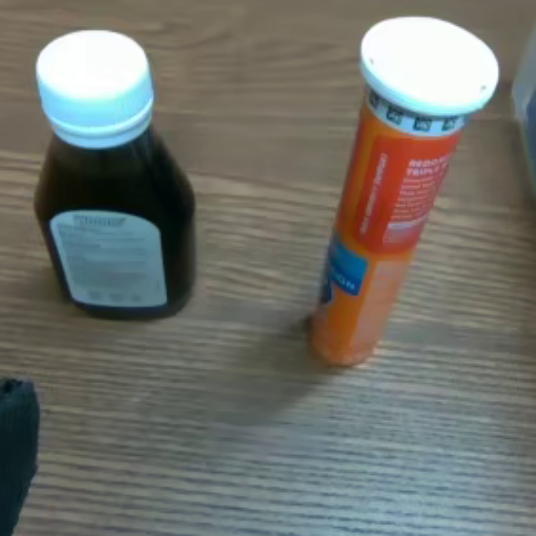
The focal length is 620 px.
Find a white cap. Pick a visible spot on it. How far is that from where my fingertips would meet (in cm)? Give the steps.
Where the fingertips would meet: pixel (323, 416), depth: about 9.5 cm
White cap: pixel (95, 86), depth: about 16.2 cm
Ahead = object depth - fingertip depth = 16.2 - 9.5 = 6.7 cm
Right of the fingertips: about -6.1 cm
Down from the fingertips: about -6.4 cm
Total distance = sqrt(ahead^2 + right^2 + down^2) = sqrt(6.7^2 + (-6.1)^2 + (-6.4)^2) = 11.1 cm
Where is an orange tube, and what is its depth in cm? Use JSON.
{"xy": [396, 197], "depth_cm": 16.6}
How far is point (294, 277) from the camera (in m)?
0.262
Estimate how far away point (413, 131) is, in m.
0.149
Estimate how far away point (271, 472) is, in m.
0.208
